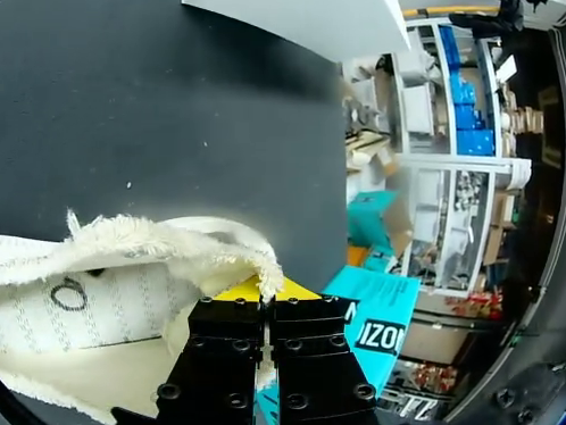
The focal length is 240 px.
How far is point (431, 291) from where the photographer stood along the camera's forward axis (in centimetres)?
189.2

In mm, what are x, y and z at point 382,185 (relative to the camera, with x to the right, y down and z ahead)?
(845, -213, 1910)

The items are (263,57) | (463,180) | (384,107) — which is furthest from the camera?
(384,107)

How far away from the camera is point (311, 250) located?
1.151 feet

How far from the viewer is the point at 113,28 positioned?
100mm

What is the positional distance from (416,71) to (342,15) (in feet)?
5.92

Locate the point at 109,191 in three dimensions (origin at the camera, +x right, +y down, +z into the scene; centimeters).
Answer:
(-11.6, -1.2, 13.0)

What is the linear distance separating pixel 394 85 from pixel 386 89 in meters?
0.09

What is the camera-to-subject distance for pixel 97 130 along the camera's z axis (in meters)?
0.12

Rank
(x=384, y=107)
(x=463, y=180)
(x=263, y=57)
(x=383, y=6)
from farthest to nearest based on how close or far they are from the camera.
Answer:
(x=384, y=107) → (x=463, y=180) → (x=263, y=57) → (x=383, y=6)

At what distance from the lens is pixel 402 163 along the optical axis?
181.0 centimetres

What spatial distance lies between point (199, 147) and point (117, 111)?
0.07 metres

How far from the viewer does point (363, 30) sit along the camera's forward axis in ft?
0.71

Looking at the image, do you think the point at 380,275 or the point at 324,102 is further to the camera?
the point at 380,275

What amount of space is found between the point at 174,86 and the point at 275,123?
4.94 inches

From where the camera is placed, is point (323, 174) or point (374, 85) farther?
point (374, 85)

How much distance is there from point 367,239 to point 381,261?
0.23 metres

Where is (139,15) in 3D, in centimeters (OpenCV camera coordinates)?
(-10.9, -14.9, 11.1)

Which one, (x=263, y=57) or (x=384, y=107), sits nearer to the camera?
(x=263, y=57)

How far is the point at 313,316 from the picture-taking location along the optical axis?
0.281 feet

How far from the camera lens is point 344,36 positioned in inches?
9.49

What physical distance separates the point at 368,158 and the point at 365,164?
52 millimetres

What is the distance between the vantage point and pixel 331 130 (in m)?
0.36
